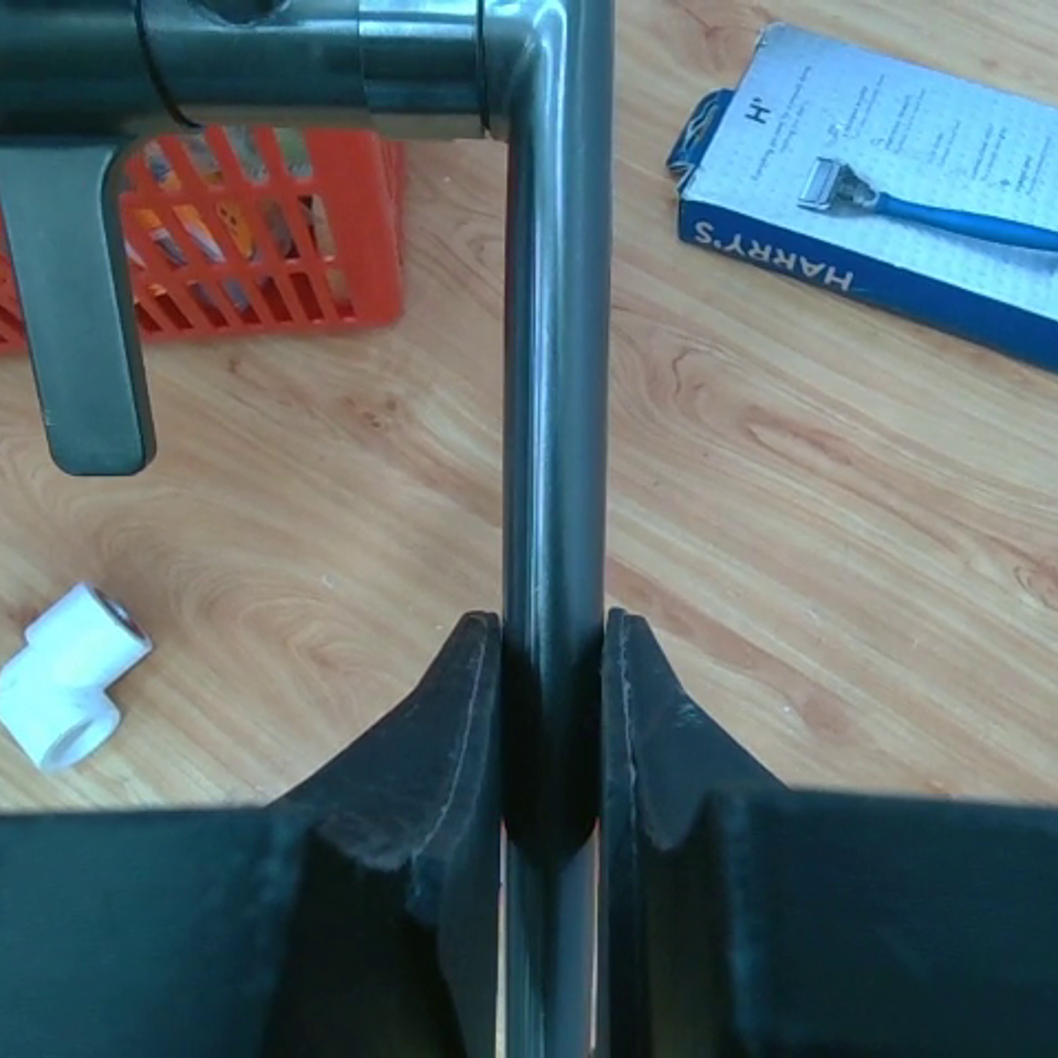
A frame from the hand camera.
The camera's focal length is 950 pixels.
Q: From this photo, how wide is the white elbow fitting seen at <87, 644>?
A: It's about 5.7 centimetres across.
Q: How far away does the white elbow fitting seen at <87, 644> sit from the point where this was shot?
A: 35.3 centimetres, roughly.
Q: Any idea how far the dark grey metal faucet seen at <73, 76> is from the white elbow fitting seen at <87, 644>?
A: My estimate is 28.3 centimetres.
